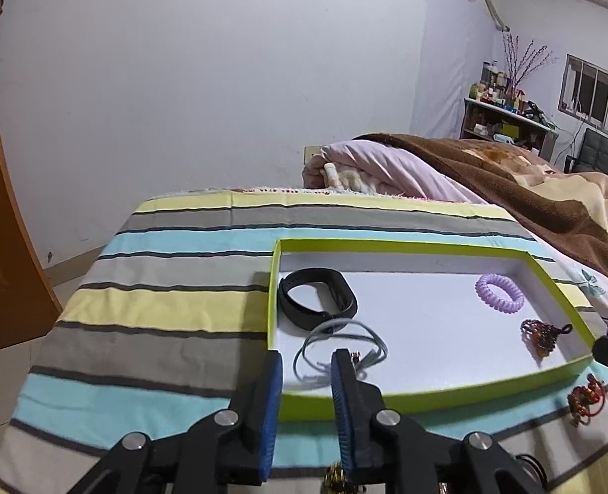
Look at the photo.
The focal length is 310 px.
i need the depth for the black wristband @ <317, 299>
a. 39.0 centimeters
b. 24.5 centimeters
b
Check which of point <394, 284> and the gold trinket @ <340, 485> is farther from the camera.
a. the gold trinket @ <340, 485>
b. point <394, 284>
b
depth from camera for point <188, 181>
a. 37.7 centimeters
b. 67.2 centimeters
c. 119.7 centimeters
d. 213.2 centimeters
c
distance from camera to point <169, 282>?
a. 25.6 centimeters
b. 53.8 centimeters
a
Looking at this photo, what's the depth of point <69, 156>?
a. 31.9 centimeters
b. 138.0 centimeters
c. 52.0 centimeters
d. 84.7 centimeters
d
